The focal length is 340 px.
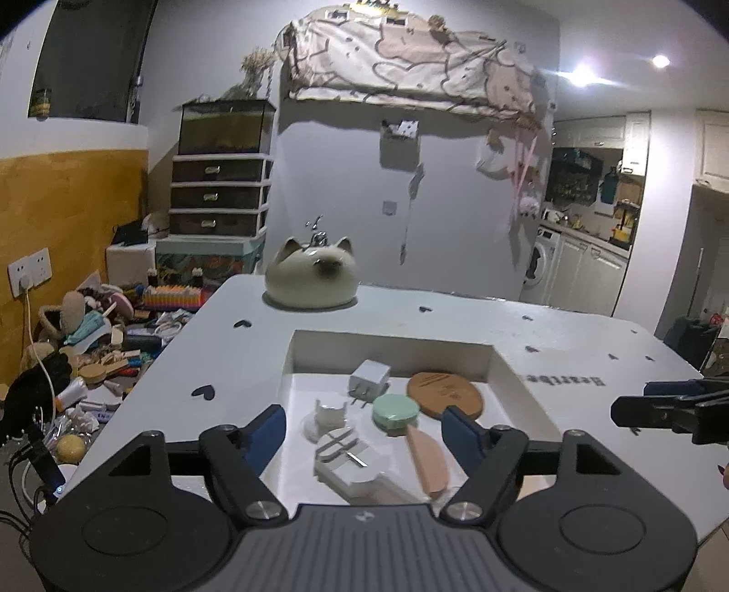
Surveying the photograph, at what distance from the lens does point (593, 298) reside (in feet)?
6.927

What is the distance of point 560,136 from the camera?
8.070 feet

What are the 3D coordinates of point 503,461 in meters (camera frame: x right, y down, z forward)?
(0.035, 0.033, 0.077)

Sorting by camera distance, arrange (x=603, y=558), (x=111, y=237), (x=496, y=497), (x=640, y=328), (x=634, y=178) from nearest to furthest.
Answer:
(x=603, y=558), (x=496, y=497), (x=640, y=328), (x=111, y=237), (x=634, y=178)

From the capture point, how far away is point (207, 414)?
0.324 metres

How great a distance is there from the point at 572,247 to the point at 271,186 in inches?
95.02

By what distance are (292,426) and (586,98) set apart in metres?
2.782

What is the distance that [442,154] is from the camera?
45.89 inches

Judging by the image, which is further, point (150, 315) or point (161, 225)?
point (161, 225)

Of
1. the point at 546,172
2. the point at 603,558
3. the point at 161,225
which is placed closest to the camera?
the point at 603,558

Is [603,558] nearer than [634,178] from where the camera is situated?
Yes

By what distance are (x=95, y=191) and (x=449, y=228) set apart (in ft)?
4.370

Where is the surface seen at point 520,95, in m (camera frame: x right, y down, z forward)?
(0.616, -0.935, 0.994)

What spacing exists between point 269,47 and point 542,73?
112.6 cm

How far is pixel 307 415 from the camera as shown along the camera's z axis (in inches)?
13.35

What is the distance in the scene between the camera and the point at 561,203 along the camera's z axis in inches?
119.61

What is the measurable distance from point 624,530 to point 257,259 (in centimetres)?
124.9

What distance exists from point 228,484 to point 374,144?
4.290ft

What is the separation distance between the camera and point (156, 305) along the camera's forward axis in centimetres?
90.9

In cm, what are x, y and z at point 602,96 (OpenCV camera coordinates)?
(163.2, -161.6, 145.4)

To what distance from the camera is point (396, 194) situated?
1.237 m

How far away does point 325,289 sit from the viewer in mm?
589

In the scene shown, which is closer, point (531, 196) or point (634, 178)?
point (531, 196)
